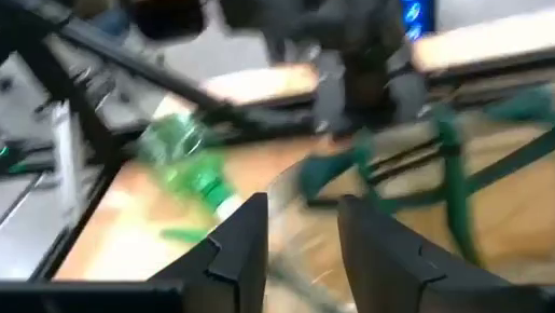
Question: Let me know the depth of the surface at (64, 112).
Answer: 43.1 centimetres

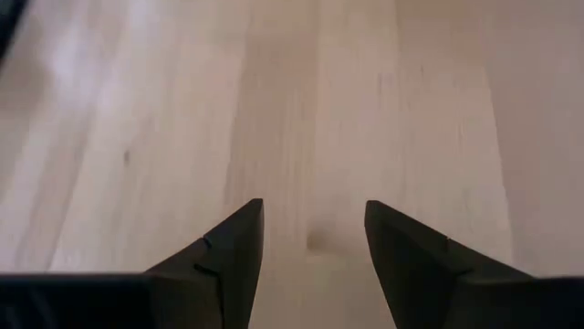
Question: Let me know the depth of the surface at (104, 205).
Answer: 16.7 centimetres

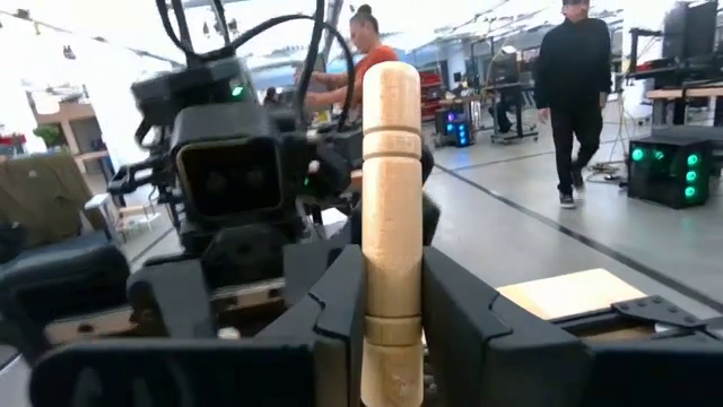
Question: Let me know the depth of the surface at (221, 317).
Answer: 15.3 centimetres

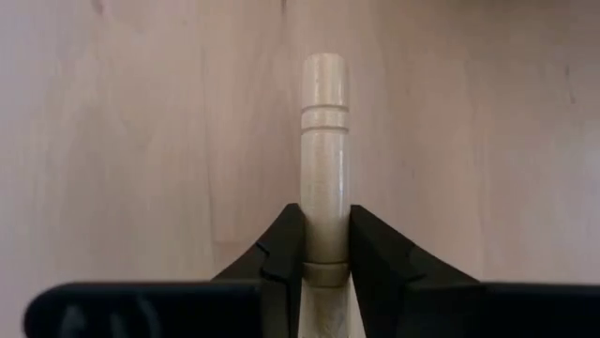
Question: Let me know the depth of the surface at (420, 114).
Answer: 16.0 centimetres

